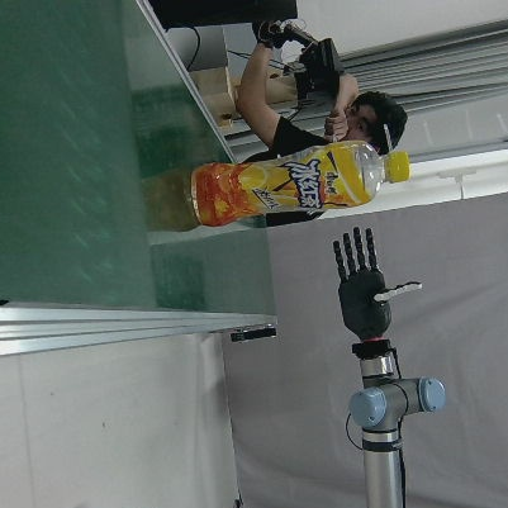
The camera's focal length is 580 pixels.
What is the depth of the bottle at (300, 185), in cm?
59.0
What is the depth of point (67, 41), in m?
0.308
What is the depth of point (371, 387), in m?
1.313
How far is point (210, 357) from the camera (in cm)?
159.0
